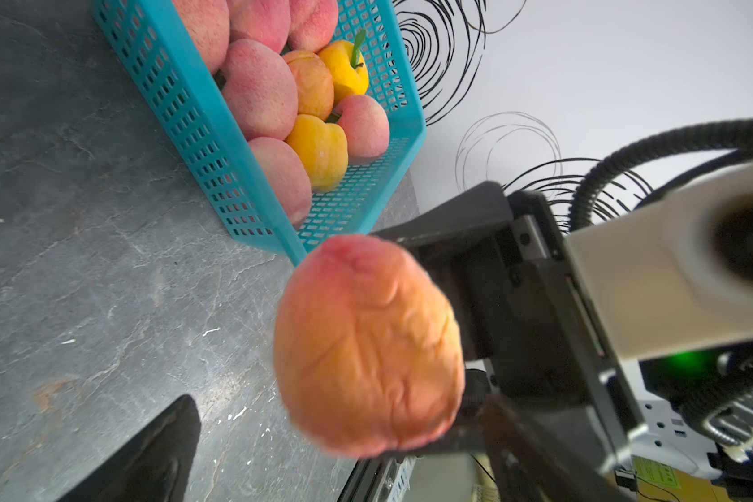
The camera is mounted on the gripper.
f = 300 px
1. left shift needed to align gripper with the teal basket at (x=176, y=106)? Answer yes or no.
yes
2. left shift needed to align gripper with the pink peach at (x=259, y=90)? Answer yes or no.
yes
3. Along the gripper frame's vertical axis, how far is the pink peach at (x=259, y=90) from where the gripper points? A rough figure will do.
Go 8 cm up.
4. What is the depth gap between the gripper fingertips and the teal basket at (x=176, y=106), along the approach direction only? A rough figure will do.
16 cm along the approach axis.
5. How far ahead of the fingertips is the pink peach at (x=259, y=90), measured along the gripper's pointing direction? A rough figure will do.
About 19 cm, forward only.
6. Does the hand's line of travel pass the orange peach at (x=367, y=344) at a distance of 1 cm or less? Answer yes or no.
no
